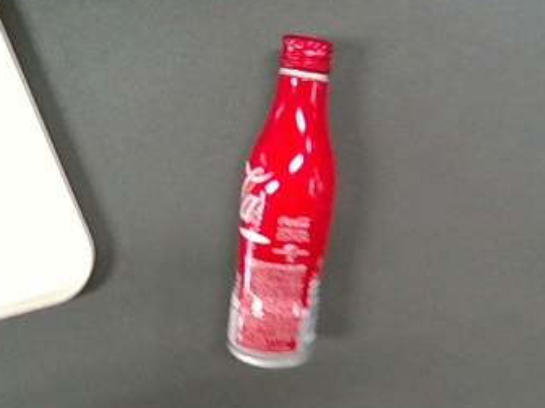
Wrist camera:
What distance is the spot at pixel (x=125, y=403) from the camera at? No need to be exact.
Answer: 43cm
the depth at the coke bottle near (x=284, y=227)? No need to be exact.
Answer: 34cm
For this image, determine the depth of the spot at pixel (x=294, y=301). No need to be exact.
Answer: 35cm
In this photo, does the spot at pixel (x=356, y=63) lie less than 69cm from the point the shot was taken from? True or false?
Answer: true
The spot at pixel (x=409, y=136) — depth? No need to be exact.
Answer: 37cm
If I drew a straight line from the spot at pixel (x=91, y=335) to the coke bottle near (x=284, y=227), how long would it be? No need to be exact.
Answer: 17cm
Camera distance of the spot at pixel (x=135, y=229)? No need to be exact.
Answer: 40cm
